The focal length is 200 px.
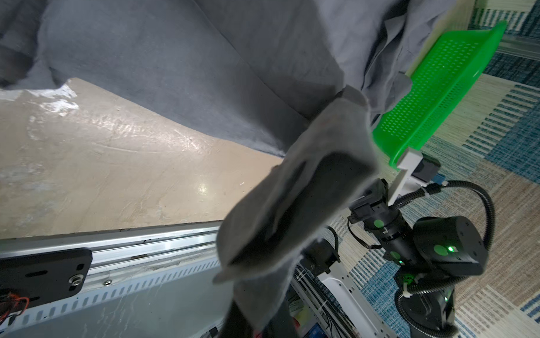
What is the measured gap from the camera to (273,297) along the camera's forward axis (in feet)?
0.234

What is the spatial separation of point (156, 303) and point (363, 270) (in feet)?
2.355

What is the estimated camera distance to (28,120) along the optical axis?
0.132m

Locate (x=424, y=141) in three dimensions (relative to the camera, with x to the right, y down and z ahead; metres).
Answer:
(0.525, -0.089, 0.706)

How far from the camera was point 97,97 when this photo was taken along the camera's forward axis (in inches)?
5.91

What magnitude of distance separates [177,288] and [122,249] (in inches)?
7.58

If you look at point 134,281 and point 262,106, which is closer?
point 262,106

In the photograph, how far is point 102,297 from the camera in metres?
0.280

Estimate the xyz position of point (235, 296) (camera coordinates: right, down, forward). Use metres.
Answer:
(-0.013, 0.044, 0.074)

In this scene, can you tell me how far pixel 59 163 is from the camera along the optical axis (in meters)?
0.159

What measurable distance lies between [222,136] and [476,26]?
34.87 inches

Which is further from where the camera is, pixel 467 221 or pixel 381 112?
pixel 381 112

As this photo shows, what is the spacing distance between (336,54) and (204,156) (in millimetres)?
239

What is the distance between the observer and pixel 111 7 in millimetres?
123

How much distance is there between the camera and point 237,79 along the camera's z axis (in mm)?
211

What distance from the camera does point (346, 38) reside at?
0.291m

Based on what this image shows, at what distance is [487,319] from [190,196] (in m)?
0.856

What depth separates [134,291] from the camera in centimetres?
32.0

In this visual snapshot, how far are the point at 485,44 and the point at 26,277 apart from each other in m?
0.843

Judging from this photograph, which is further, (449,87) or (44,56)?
(449,87)

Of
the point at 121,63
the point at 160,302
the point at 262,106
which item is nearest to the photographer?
the point at 121,63

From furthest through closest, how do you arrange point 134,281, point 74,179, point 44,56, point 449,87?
point 449,87 → point 134,281 → point 74,179 → point 44,56

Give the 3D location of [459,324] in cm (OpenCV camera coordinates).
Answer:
(55.1, 42.2, 63.1)
